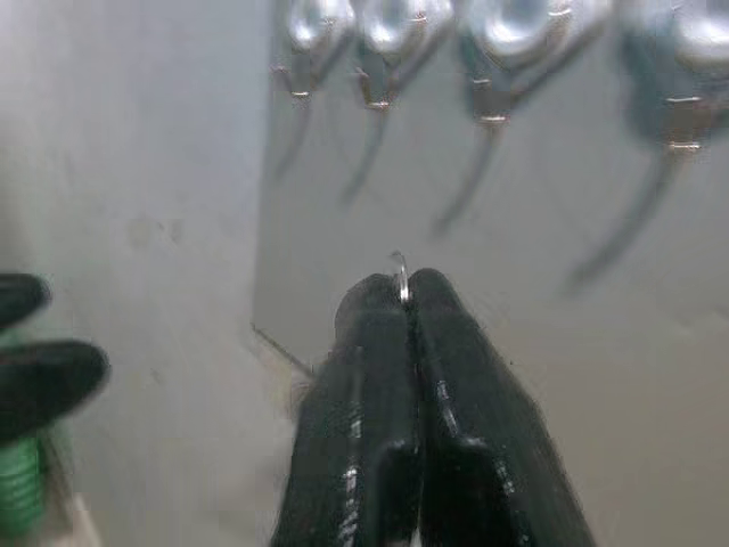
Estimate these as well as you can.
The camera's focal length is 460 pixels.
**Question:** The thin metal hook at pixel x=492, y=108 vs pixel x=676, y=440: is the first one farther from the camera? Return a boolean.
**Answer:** True

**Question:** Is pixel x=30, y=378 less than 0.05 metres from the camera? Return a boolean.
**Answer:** False

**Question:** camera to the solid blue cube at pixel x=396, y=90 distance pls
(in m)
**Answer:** Not in the image

